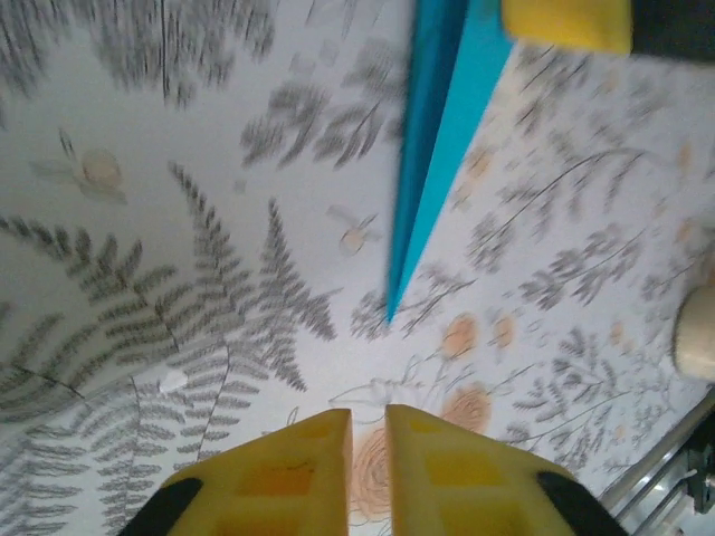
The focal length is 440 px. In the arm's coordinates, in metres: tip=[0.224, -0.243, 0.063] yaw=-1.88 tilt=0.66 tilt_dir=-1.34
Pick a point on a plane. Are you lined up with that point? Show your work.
Plane: at (436, 144)
Where the gripper would land if lowered vertically: (278, 362)
Error right in the image ≈ 0.058 m
Error up in the image ≈ 0.069 m
Image right, in the arm's axes = (cos(yaw), sin(yaw)) = (cos(-1.88), sin(-1.88)) = (-0.304, -0.953)
Image up, in the arm's axes = (-sin(yaw), cos(yaw)) = (0.953, -0.304)
Move = error right · image right + error up · image up = 0.058 · (-0.304, -0.953) + 0.069 · (0.953, -0.304) = (0.048, -0.076) m
Target = tip + move = (0.224, -0.243) + (0.048, -0.076) = (0.272, -0.319) m
Length of the move = √(0.048² + (-0.076)²) = 0.090 m
Lined up (within 0.02 m)? 0.090 ≥ 0.02, so no
